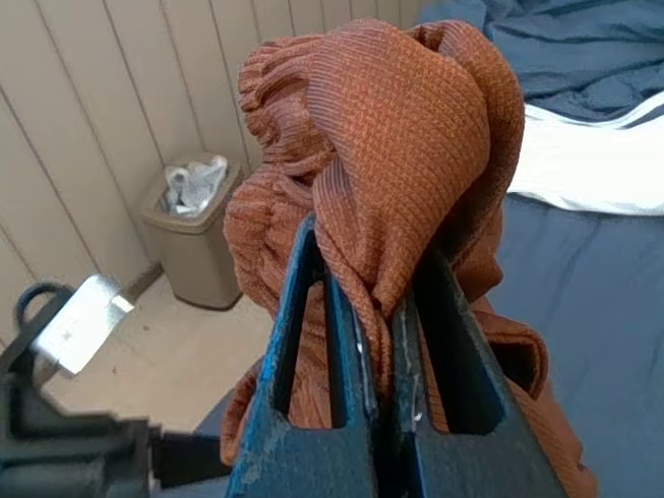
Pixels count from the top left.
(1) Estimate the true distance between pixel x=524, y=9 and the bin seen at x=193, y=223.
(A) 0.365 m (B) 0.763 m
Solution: (B)
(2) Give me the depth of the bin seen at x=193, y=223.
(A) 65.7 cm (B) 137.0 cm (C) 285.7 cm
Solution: (B)
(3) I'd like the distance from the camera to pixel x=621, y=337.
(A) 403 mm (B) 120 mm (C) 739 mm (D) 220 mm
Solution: (C)
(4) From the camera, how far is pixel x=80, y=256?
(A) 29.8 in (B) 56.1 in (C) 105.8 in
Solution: (B)
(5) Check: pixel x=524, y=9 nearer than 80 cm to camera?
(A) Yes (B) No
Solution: (B)
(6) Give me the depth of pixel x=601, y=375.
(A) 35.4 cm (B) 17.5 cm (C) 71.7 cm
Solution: (C)
